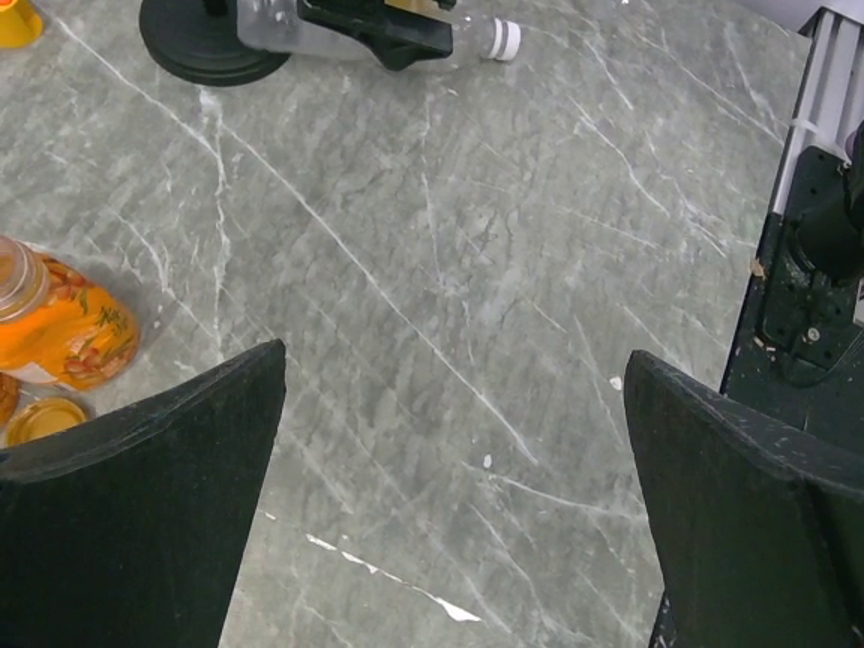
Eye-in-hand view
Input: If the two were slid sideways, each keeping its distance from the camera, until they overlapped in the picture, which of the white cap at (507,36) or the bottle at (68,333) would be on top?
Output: the bottle
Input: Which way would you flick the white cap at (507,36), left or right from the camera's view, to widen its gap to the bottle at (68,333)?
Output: right
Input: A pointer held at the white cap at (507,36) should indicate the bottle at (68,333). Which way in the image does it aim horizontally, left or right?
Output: left
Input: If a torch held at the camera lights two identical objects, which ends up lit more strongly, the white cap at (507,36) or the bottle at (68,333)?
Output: the bottle
